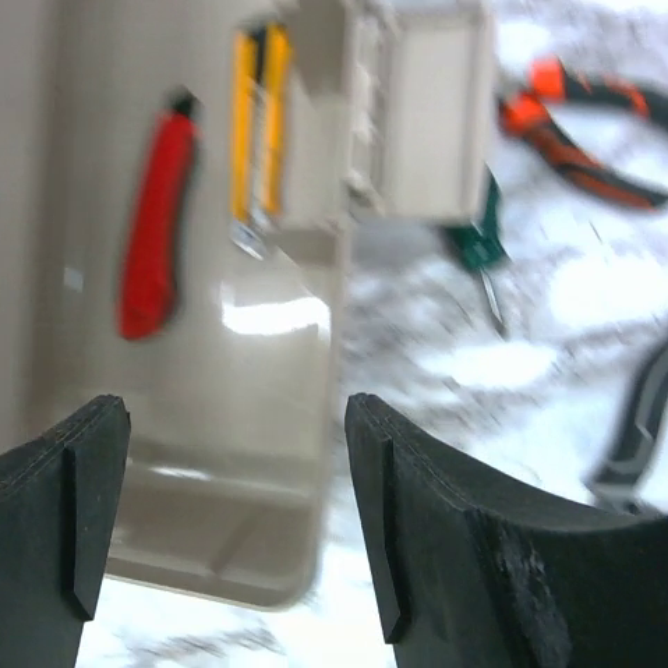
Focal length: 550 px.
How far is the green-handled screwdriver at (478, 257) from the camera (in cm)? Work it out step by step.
Actual size: about 2.3 cm
Edge pixels: (459, 259), (505, 255)
Size in pixels = sqrt((505 - 459)^2 + (259 - 255)^2) = 46 px
Depth = focal length * actual size / size in pixels = 550 * 2.3 / 46 = 27.5 cm
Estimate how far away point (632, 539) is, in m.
0.041
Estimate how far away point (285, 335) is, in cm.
33.9
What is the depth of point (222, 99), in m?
0.348
